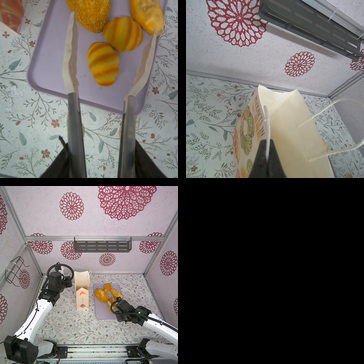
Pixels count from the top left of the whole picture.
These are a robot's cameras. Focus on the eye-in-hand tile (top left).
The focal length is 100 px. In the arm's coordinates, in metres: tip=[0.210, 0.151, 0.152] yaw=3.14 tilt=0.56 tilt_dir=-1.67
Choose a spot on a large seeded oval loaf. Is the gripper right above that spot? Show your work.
Large seeded oval loaf: at (91, 13)
Going straight down, the gripper lands at: (98, 115)
Gap right in the image ≈ -0.016 m
Gap up in the image ≈ 0.201 m
Image right, in the arm's axes = (cos(yaw), sin(yaw)) = (cos(3.14), sin(3.14)) = (-1.000, 0.002)
Image up, in the arm's axes = (-sin(yaw), cos(yaw)) = (-0.002, -1.000)
Move = gap right × image right + gap up × image up = -0.016 × (-1.000, 0.002) + 0.201 × (-0.002, -1.000) = (0.016, -0.201) m
Goal = tip + move = (0.210, 0.151) + (0.016, -0.201) = (0.226, -0.050) m
Length of the move = √(0.016² + (-0.201)²) = 0.202 m
Lined up (within 0.02 m)? 0.202 ≥ 0.02, so no
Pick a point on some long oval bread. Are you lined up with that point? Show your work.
Long oval bread: at (148, 15)
Going straight down, the gripper lands at: (98, 115)
Gap right in the image ≈ 0.110 m
Gap up in the image ≈ 0.209 m
Image right, in the arm's axes = (cos(yaw), sin(yaw)) = (cos(3.14), sin(3.14)) = (-1.000, 0.002)
Image up, in the arm's axes = (-sin(yaw), cos(yaw)) = (-0.002, -1.000)
Move = gap right × image right + gap up × image up = 0.110 × (-1.000, 0.002) + 0.209 × (-0.002, -1.000) = (-0.110, -0.209) m
Goal = tip + move = (0.210, 0.151) + (-0.110, -0.209) = (0.100, -0.058) m
Length of the move = √((-0.110)² + (-0.209)²) = 0.236 m
Lined up (within 0.02 m)? 0.236 ≥ 0.02, so no
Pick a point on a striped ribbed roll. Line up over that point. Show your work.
Striped ribbed roll: at (103, 63)
Going straight down, the gripper lands at: (98, 115)
Gap right in the image ≈ 0.007 m
Gap up in the image ≈ 0.101 m
Image right, in the arm's axes = (cos(yaw), sin(yaw)) = (cos(3.14), sin(3.14)) = (-1.000, 0.002)
Image up, in the arm's axes = (-sin(yaw), cos(yaw)) = (-0.002, -1.000)
Move = gap right × image right + gap up × image up = 0.007 × (-1.000, 0.002) + 0.101 × (-0.002, -1.000) = (-0.007, -0.101) m
Goal = tip + move = (0.210, 0.151) + (-0.007, -0.101) = (0.203, 0.050) m
Length of the move = √((-0.007)² + (-0.101)²) = 0.101 m
Lined up before the move (within 0.02 m)? 0.101 ≥ 0.02, so no
